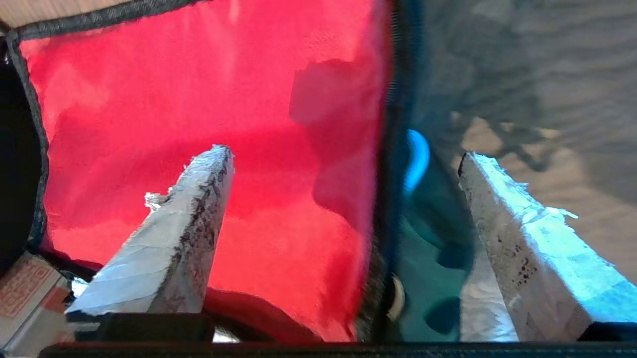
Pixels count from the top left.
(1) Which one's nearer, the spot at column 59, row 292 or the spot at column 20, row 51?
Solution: spot at column 20, row 51
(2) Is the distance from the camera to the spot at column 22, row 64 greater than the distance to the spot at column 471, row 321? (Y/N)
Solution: N
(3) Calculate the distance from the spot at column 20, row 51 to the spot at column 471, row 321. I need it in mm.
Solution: 539
